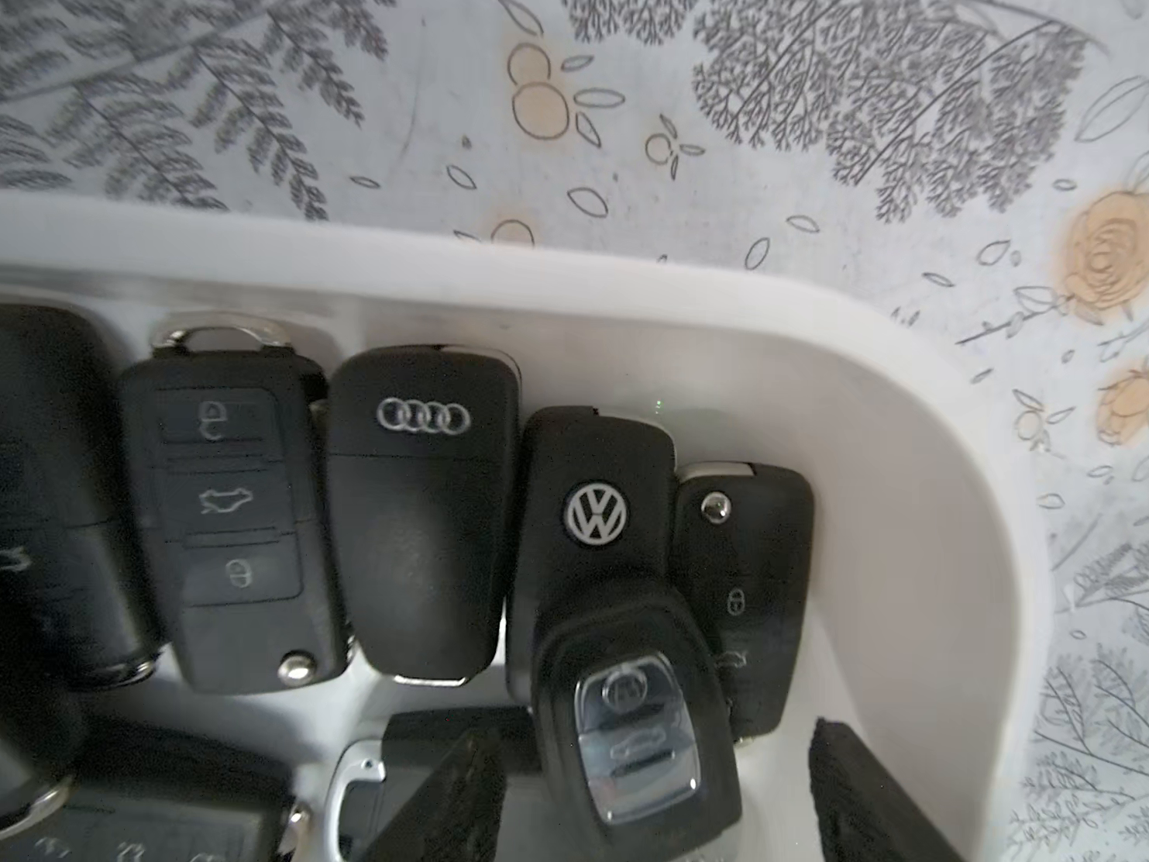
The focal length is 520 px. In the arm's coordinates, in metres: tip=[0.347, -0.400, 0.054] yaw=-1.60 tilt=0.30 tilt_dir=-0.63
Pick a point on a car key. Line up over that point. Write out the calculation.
Car key: pixel (641, 732)
Where the gripper would land: (639, 709)
Offset right in the picture ≈ 0.000 m
Offset up in the picture ≈ -0.006 m
Picture right, in the arm's axes = (cos(yaw), sin(yaw)) = (cos(-1.60), sin(-1.60)) = (-0.029, -1.000)
Picture up, in the arm's axes = (-sin(yaw), cos(yaw)) = (1.000, -0.029)
Move = offset right × picture right + offset up × picture up = 0.000 × (-0.029, -1.000) + (-0.006) × (1.000, -0.029) = (-0.006, 0.000) m
Goal = tip + move = (0.347, -0.400) + (-0.006, 0.000) = (0.341, -0.400) m
Length of the move = √((-0.006)² + 0.000²) = 0.006 m
Lined up to begin with (within 0.02 m)? 0.006 < 0.02, so yes
